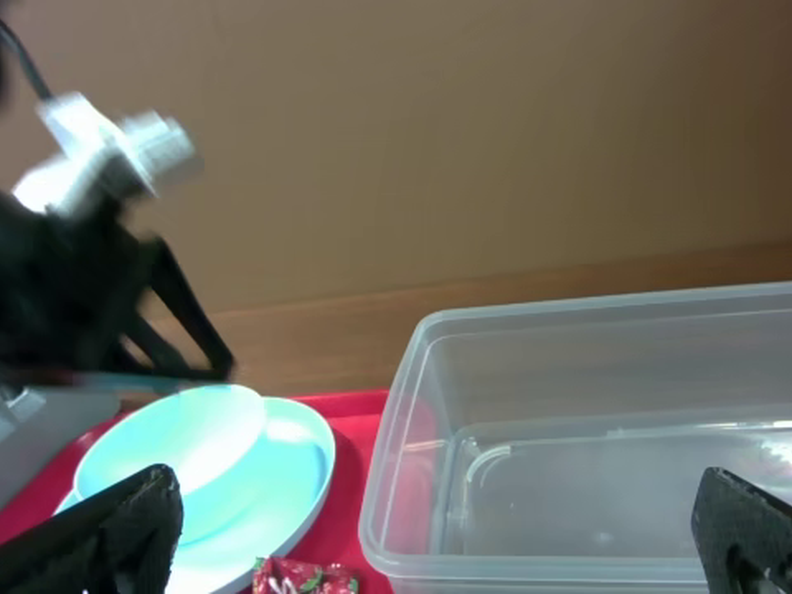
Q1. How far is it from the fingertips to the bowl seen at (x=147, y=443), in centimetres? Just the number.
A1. 34.3

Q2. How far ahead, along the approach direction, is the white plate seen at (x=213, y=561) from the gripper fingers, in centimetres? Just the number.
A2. 14.4

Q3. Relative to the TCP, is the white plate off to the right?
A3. no

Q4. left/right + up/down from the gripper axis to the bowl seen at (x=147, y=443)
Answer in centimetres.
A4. 20.1 left; 17.3 down

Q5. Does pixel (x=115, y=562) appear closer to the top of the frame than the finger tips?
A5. no

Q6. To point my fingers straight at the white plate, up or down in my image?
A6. down

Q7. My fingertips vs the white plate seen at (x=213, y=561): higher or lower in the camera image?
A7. higher

